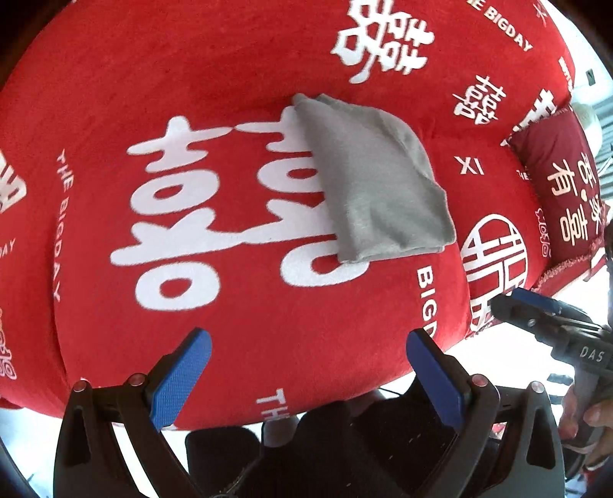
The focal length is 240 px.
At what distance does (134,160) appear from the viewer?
29.5 centimetres

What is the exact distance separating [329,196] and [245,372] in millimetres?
267

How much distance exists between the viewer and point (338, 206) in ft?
0.995

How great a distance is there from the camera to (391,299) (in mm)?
339

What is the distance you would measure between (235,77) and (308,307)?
1.197 ft

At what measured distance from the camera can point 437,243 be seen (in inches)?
12.99

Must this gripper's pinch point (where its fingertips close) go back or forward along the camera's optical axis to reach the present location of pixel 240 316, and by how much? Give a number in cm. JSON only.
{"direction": "forward", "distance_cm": 15.5}

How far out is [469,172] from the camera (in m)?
0.460

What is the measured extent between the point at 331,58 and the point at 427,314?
1.489 ft

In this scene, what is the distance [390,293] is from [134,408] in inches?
13.55

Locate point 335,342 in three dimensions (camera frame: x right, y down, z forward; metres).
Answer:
(0.040, 0.115, 0.311)

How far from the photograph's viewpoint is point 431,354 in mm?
85

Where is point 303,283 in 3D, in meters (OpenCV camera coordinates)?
(-0.003, 0.032, 0.308)

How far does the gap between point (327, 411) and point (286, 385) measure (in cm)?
10.0

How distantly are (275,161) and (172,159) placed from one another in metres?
0.171

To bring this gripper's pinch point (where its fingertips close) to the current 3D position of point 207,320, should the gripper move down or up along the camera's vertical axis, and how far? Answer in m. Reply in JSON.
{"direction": "down", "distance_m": 0.044}

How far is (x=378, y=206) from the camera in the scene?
1.024 ft

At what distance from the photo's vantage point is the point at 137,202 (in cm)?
28.4

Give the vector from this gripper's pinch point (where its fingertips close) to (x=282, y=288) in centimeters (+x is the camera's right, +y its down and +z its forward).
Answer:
(-3.0, 0.2, 17.1)

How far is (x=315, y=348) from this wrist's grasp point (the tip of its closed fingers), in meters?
0.193

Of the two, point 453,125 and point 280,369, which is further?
point 453,125

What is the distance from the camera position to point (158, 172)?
0.986 ft

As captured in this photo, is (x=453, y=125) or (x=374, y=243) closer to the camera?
(x=374, y=243)

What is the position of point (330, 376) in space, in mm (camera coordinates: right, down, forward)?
(36, 172, 315)
